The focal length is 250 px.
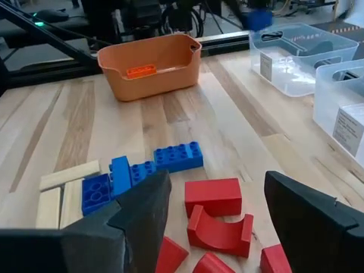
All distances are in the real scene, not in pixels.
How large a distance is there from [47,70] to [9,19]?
5.12 inches

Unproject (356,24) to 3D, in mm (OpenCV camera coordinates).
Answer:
(2339, -1500, 3163)

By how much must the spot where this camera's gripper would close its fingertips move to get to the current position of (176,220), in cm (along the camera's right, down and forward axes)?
(-2.4, 7.4, 16.9)

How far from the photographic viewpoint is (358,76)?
1.249 feet

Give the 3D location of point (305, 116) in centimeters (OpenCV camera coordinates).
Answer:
(20.6, -3.4, 40.3)

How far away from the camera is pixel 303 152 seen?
1.099 ft

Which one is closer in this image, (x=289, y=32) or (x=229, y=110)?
(x=229, y=110)

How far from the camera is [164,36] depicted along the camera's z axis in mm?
584

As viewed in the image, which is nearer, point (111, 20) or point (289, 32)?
point (289, 32)

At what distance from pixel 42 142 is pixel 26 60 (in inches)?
17.09

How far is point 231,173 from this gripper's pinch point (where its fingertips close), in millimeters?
221

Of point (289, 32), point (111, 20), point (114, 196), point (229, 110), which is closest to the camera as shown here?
point (114, 196)

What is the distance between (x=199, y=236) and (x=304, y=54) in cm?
52.3

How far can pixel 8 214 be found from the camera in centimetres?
31.6

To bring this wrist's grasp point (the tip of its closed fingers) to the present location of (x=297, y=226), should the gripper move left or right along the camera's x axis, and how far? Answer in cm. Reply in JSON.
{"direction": "right", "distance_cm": 1.9}

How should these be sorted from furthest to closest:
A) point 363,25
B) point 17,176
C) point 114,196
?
1. point 363,25
2. point 17,176
3. point 114,196

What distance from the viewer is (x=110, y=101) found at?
0.530 metres

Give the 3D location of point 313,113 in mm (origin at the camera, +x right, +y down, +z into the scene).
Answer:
(213, -38, 389)

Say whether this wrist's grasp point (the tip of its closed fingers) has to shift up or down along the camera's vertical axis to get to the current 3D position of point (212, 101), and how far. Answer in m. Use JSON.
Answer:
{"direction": "up", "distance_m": 0.088}

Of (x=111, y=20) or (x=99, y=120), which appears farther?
(x=111, y=20)

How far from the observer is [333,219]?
0.062 m

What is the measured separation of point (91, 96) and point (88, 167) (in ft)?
0.842

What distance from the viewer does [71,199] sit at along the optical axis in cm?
30.7

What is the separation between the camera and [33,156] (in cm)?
40.5

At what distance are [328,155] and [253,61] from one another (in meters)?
0.303

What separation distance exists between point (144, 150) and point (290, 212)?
0.316 meters

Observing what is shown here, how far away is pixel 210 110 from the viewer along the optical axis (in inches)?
17.84
